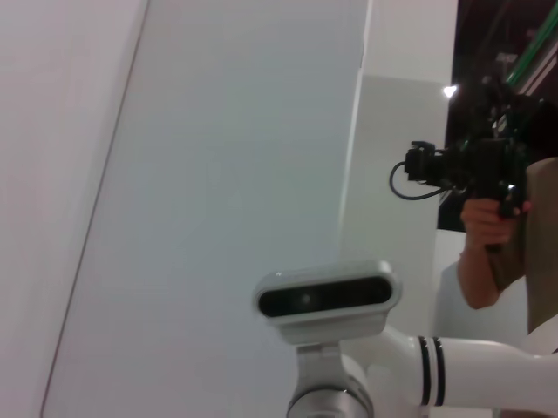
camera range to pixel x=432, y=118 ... 1951 millimeters
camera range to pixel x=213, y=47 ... 879 millimeters
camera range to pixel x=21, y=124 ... 619 millimeters
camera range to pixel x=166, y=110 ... 857 millimeters
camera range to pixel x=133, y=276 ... 801 millimeters
